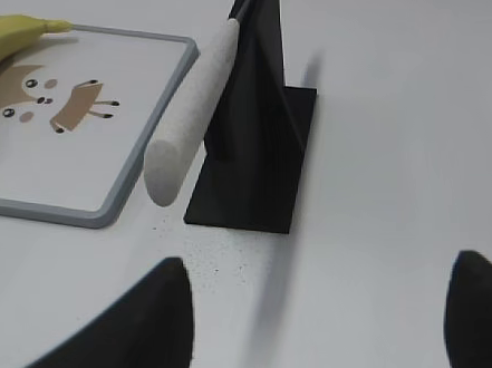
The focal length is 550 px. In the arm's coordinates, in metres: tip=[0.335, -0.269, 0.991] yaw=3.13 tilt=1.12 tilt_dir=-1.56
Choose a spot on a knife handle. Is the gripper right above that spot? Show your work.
Knife handle: at (175, 141)
Where the gripper would land: below the picture
Error right in the picture ~ -0.069 m
Error up in the picture ~ 0.123 m
Picture right, in the arm's axes = (cos(yaw), sin(yaw)) = (cos(3.13), sin(3.13)) = (-1.000, 0.012)
Picture up, in the arm's axes = (-sin(yaw), cos(yaw)) = (-0.012, -1.000)
Move = error right * picture right + error up * picture up = -0.069 * (-1.000, 0.012) + 0.123 * (-0.012, -1.000) = (0.068, -0.124) m
New position = tip + move = (0.335, -0.269) + (0.068, -0.124) = (0.403, -0.393) m
Length of the move = sqrt(0.068**2 + (-0.124)**2) = 0.141 m
Lined up (within 0.02 m)? 0.141 >= 0.02, so no
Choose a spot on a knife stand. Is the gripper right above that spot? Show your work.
Knife stand: at (257, 133)
Where the gripper would land: below the picture
Error right in the picture ~ -0.050 m
Error up in the picture ~ 0.226 m
Picture right, in the arm's axes = (cos(yaw), sin(yaw)) = (cos(3.13), sin(3.13)) = (-1.000, 0.012)
Picture up, in the arm's axes = (-sin(yaw), cos(yaw)) = (-0.012, -1.000)
Move = error right * picture right + error up * picture up = -0.050 * (-1.000, 0.012) + 0.226 * (-0.012, -1.000) = (0.047, -0.227) m
New position = tip + move = (0.335, -0.269) + (0.047, -0.227) = (0.382, -0.496) m
Length of the move = sqrt(0.047**2 + (-0.227)**2) = 0.232 m
Lined up (within 0.02 m)? 0.232 >= 0.02, so no
